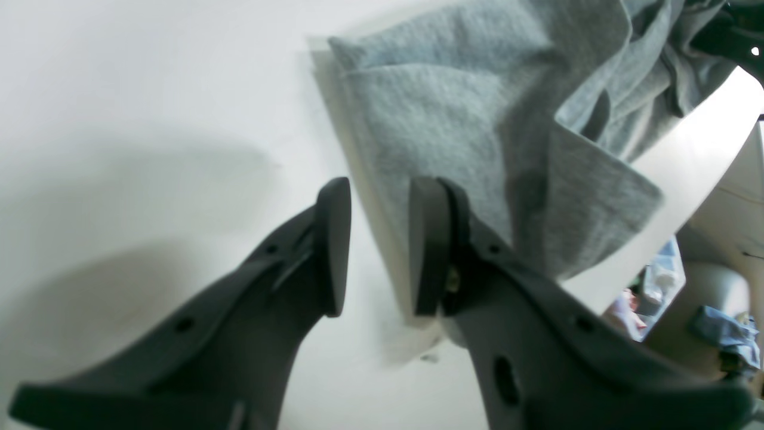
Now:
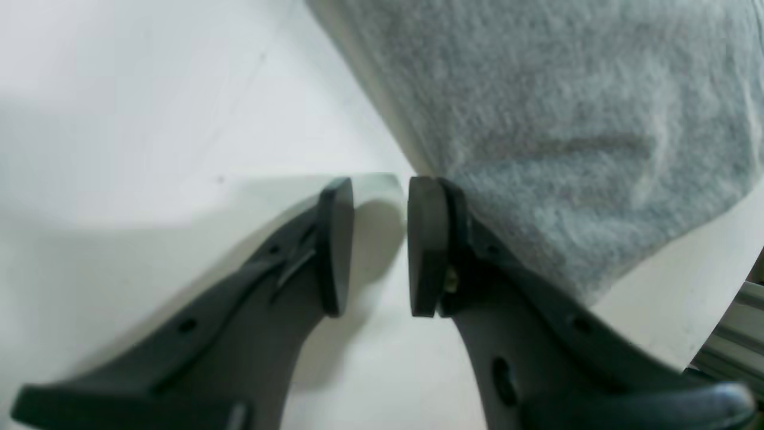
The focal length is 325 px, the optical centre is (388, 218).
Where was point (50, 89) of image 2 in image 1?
[208, 112]
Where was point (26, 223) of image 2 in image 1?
[164, 181]
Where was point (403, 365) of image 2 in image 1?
[361, 332]
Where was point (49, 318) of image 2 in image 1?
[154, 244]
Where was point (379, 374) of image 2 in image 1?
[344, 336]
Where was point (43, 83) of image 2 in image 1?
[205, 108]
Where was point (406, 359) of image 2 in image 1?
[363, 328]
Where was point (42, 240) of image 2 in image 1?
[169, 194]
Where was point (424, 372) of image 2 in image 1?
[373, 341]
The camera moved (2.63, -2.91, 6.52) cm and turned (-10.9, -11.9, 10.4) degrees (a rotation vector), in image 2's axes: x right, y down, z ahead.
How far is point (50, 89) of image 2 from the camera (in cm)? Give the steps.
In image 1: (208, 112)
Lens distortion: too large to triangulate
Depth ≈ 7.9 cm
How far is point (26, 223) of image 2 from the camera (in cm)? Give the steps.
In image 1: (164, 181)
Lens distortion: too large to triangulate
Depth ≈ 8.2 cm
